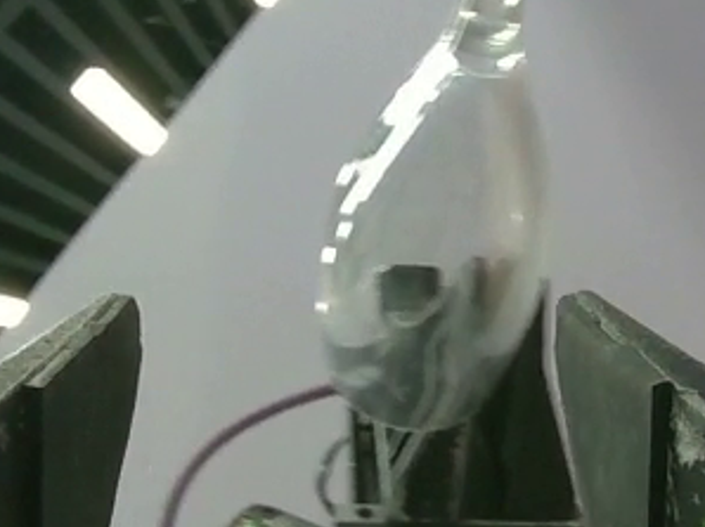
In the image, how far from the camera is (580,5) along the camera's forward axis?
0.835 meters

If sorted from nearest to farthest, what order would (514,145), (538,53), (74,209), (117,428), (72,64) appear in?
(117,428), (514,145), (538,53), (72,64), (74,209)

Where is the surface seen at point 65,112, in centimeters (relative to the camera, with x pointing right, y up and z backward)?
(-87.7, 46.3, -281.2)

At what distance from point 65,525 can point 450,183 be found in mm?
102

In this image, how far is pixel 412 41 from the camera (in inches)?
33.70

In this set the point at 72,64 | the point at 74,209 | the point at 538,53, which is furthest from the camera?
the point at 74,209

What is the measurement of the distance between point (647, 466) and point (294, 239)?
0.761 m

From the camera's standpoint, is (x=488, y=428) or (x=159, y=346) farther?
(x=159, y=346)

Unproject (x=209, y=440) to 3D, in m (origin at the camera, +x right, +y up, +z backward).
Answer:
(-0.130, -0.160, -0.853)

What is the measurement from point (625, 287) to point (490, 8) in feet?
2.269

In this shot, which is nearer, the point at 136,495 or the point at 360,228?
the point at 360,228

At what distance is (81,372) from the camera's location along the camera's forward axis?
118 mm

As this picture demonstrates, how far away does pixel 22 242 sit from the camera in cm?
313.9

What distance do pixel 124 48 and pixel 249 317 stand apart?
2.182 metres

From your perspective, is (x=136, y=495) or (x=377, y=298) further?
(x=136, y=495)

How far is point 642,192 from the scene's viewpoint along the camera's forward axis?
815 millimetres

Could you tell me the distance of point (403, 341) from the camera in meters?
0.220

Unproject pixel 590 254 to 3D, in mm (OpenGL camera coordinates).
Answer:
(209, 9, -817)

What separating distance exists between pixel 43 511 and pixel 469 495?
19.1 cm

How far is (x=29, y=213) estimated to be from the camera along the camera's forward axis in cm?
305.3

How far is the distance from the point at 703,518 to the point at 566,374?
0.178 feet

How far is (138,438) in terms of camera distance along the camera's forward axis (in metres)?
0.866

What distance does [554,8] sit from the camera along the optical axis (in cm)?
83.8
